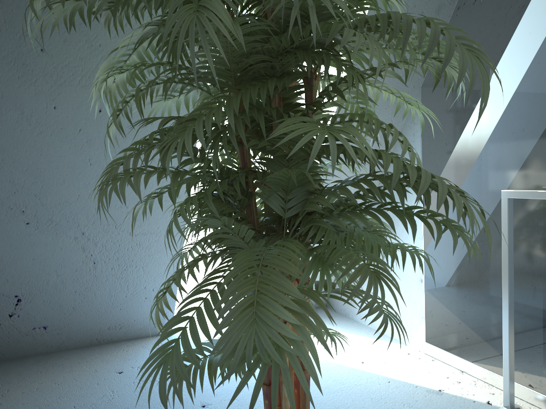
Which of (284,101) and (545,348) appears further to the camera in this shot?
(545,348)

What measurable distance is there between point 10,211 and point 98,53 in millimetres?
805

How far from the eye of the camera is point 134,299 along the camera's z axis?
8.62 ft

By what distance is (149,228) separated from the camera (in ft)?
7.67

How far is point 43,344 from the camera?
2.60 m

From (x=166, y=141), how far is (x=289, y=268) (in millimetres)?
353

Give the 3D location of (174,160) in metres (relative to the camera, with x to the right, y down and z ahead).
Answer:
(-0.45, -0.20, 2.13)

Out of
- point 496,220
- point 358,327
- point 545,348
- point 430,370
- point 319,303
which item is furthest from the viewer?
point 358,327

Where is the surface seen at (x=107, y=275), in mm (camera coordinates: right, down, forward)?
(-855, 368, 2442)

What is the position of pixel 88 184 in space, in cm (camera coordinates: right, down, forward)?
(-80, -9, 206)

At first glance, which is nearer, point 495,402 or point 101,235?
point 495,402

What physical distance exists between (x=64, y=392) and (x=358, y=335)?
1570 mm

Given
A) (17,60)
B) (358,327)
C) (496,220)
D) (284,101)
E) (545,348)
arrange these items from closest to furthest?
(284,101) < (17,60) < (545,348) < (496,220) < (358,327)

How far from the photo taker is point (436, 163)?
2.29 meters

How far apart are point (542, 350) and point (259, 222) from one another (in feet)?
4.48

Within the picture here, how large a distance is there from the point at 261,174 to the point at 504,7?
1474 mm

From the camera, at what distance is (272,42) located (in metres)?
0.96

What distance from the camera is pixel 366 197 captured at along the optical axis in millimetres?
1000

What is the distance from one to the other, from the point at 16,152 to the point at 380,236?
59.6 inches

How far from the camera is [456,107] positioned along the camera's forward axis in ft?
7.07

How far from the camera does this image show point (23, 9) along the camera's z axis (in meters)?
1.55

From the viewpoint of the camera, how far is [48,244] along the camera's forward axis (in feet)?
7.17

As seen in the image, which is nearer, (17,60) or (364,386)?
(17,60)
